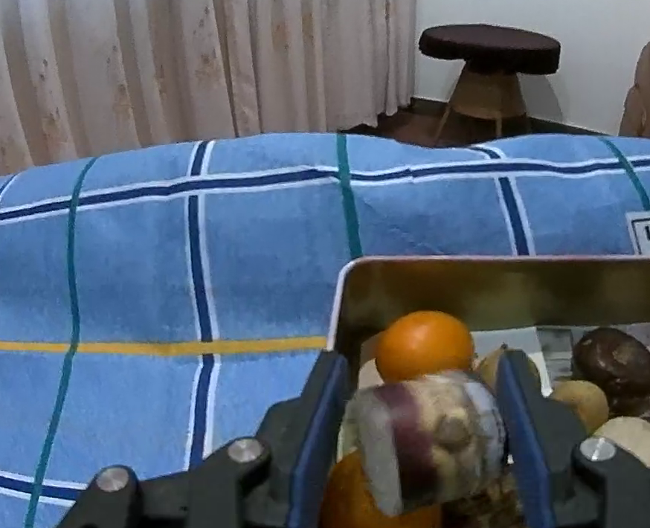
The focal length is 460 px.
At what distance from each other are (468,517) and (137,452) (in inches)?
5.19

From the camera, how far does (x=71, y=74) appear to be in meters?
0.920

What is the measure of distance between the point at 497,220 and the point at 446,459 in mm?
138

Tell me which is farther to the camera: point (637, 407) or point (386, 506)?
point (637, 407)

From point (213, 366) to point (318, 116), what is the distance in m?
1.695

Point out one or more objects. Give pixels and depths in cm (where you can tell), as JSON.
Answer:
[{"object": "blue checked cloth", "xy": [99, 299], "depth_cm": 21.9}, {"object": "dark stool", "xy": [488, 53], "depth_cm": 155.7}, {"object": "open metal tin", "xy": [352, 306]}]

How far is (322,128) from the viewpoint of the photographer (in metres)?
1.792

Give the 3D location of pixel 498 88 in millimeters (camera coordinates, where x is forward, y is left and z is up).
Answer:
(1697, -702, 737)

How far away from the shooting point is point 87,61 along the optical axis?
3.029ft

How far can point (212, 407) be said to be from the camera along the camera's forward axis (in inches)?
7.25

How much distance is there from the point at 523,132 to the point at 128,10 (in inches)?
66.50

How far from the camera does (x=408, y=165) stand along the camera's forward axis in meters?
0.214

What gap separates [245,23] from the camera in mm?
1226

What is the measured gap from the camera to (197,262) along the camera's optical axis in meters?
0.215

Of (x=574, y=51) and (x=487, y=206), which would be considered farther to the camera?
(x=574, y=51)

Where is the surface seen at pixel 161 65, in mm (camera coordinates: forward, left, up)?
(1105, 468, 523)

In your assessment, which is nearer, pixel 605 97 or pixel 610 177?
pixel 610 177

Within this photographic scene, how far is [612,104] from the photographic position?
74.44 inches
